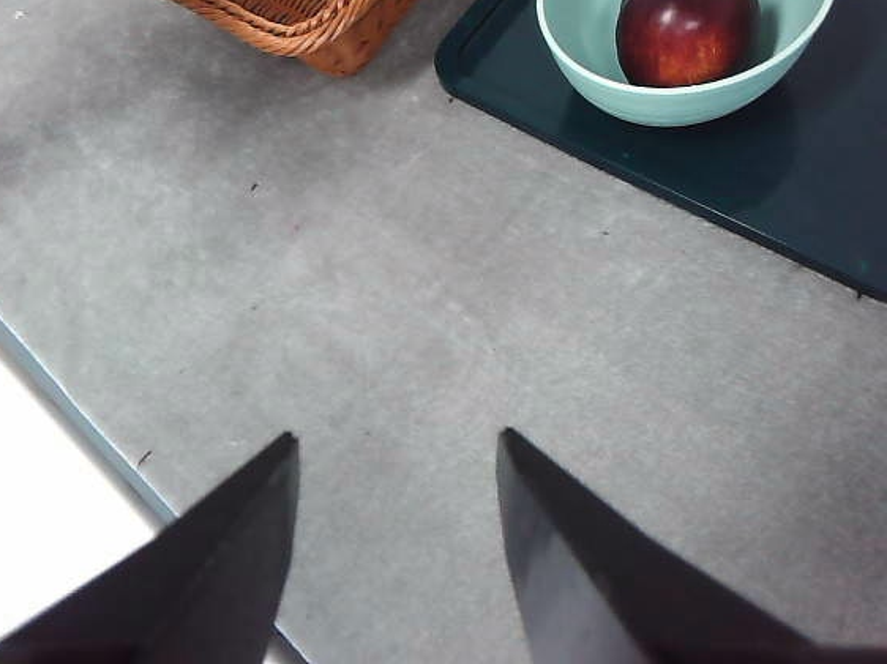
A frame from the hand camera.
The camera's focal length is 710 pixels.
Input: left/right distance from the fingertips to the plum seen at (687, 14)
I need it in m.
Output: Around 0.122 m right.
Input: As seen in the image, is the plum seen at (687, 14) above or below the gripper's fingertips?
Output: The plum seen at (687, 14) appears above the gripper's fingertips in the image.
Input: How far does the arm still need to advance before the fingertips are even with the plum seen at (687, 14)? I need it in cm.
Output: Roughly 21.5 cm ahead of the tips.
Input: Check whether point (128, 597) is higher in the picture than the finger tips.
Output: No.
